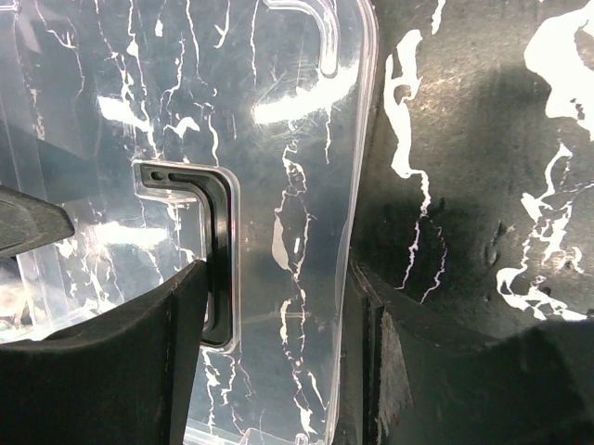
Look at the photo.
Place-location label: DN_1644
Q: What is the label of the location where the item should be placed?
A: DN_1644
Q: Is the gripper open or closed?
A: The gripper looks almost closed, with only a narrow gap between its fingers.
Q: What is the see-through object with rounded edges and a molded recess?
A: A clear plastic tray or cover
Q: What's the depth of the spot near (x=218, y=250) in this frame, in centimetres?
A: Approximately 19.6 centimeters.
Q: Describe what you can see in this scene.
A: A clear plastic piece with rounded edges and a molded recess lies on a dark surface with white, marble-like veins. Two black gripper fingers reach in from the bottom of the view, close to the plastic. Another dark, rounded object pokes in from the left edge.
